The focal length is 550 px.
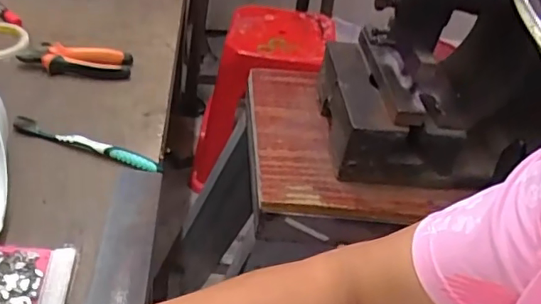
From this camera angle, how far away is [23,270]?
17.18 inches

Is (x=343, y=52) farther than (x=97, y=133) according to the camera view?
Yes

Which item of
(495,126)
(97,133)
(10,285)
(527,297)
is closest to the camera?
(527,297)

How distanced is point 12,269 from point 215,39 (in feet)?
5.982

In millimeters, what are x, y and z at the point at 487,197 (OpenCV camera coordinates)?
(134, 29, 371)

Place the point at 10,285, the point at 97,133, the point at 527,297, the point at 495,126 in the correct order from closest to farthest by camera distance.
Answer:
the point at 527,297, the point at 10,285, the point at 97,133, the point at 495,126

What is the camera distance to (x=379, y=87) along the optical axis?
2.296ft

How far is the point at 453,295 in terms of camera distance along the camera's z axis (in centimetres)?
36.3

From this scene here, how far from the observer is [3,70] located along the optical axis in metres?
0.690

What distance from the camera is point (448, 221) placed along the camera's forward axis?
37.5 centimetres

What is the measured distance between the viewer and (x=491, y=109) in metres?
0.670

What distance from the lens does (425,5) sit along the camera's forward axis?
62.7cm

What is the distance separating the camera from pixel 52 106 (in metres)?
0.650

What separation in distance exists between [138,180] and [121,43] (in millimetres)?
301

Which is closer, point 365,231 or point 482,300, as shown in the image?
point 482,300

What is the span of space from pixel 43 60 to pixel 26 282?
0.357 m

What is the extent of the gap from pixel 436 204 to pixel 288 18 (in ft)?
3.068

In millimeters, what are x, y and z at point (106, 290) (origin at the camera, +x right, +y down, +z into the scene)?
(-140, 119, 451)

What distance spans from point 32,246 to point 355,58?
48.4 centimetres

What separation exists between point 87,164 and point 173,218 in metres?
0.916

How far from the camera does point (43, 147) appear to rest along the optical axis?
1.911 ft

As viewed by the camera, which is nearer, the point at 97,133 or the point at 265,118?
the point at 97,133

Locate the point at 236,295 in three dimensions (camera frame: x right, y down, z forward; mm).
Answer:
(-25, 104, 395)
